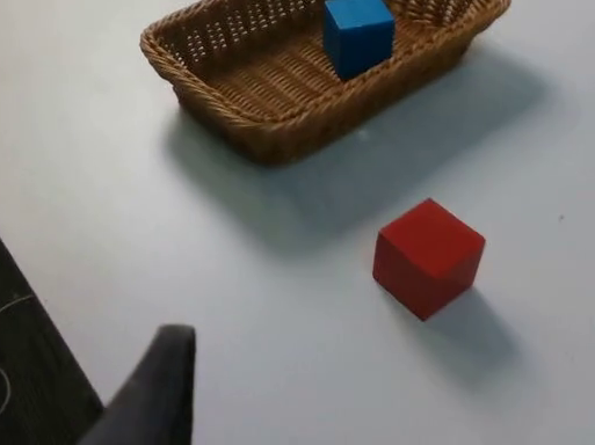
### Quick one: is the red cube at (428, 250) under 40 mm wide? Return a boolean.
false

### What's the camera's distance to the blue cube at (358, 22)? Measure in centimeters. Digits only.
61.2

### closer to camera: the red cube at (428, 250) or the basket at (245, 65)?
red cube

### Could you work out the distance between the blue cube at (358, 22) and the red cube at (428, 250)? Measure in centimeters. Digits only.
24.6

